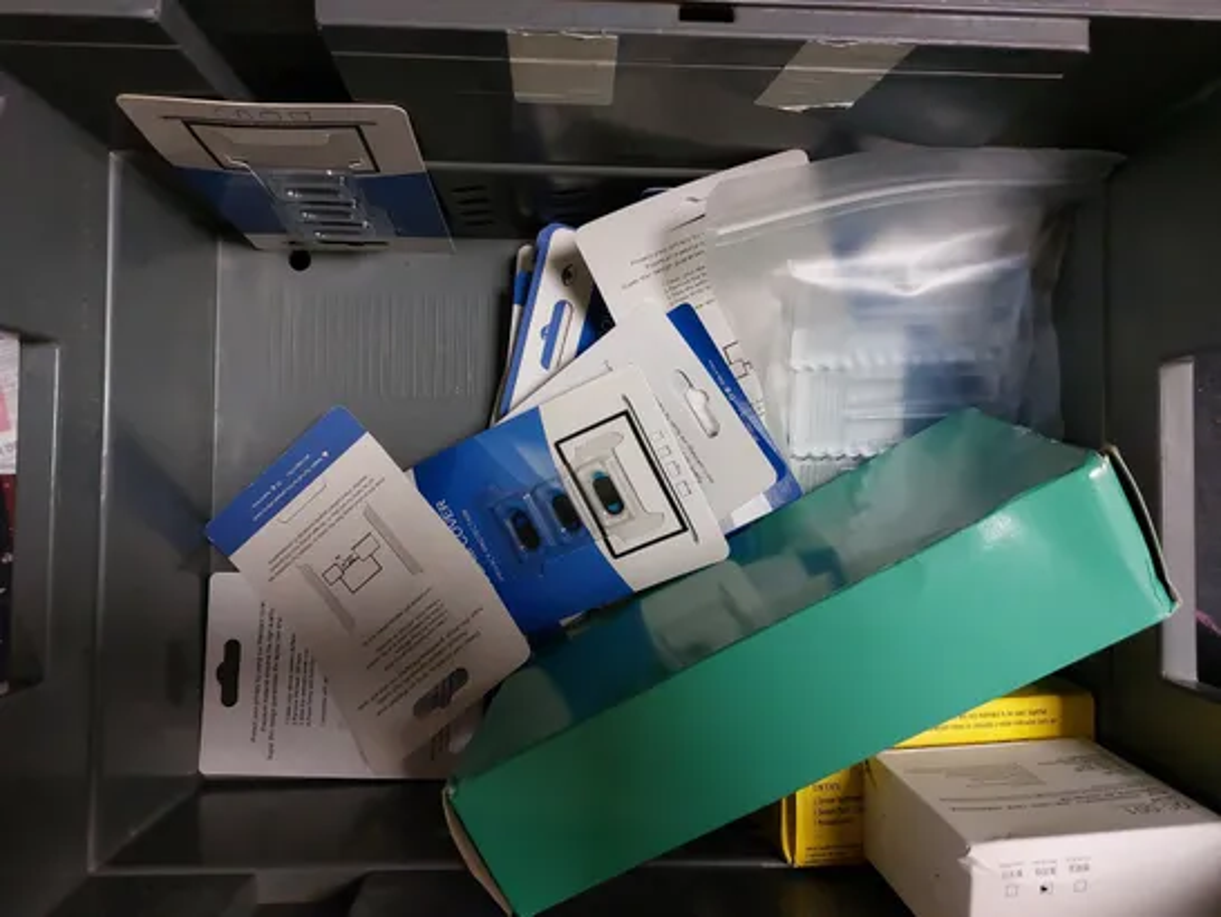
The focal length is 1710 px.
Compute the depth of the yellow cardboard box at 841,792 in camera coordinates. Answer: 63.8 cm
